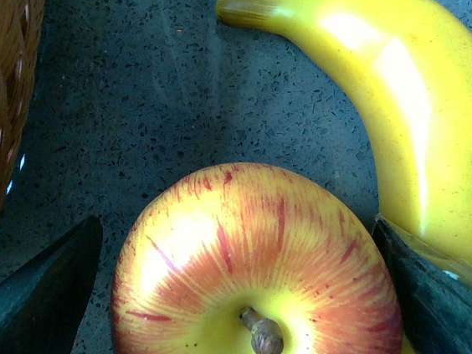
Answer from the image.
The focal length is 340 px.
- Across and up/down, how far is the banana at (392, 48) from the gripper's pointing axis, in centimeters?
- 5.0 cm to the right / 4.7 cm up
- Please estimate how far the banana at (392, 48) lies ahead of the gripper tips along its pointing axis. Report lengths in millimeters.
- 28 mm
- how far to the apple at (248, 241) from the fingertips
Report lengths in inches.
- 1.4 in
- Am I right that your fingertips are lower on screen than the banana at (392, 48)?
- yes
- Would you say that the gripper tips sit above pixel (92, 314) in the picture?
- yes
